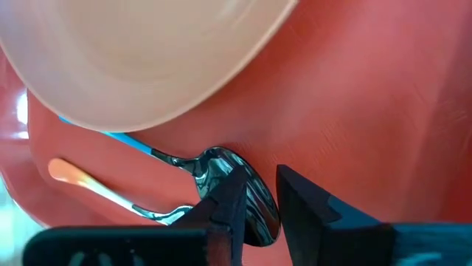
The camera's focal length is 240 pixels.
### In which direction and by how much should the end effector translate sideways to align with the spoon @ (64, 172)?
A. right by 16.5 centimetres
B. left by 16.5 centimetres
B

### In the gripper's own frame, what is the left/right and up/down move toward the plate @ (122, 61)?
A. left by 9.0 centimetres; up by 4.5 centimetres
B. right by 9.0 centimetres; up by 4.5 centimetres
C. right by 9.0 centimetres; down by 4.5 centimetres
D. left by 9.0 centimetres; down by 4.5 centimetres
A

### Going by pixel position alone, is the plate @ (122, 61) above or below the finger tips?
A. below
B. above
B

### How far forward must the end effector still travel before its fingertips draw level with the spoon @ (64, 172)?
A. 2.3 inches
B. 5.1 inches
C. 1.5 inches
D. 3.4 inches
D

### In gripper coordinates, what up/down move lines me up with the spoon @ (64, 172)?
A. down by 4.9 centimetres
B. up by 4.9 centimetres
A

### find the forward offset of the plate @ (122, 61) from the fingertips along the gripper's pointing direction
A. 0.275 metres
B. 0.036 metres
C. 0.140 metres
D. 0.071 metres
D

